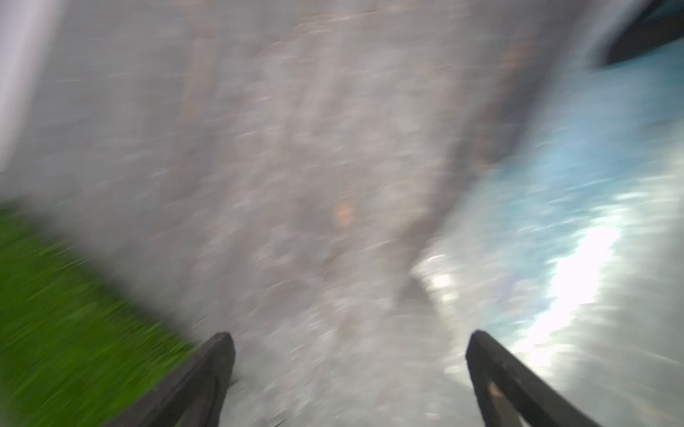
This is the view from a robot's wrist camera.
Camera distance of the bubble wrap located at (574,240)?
17.1 cm

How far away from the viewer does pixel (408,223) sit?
19.2 cm

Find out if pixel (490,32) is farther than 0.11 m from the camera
yes

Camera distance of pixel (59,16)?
25.0 cm

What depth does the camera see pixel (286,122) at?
20.8 cm

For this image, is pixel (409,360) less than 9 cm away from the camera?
no

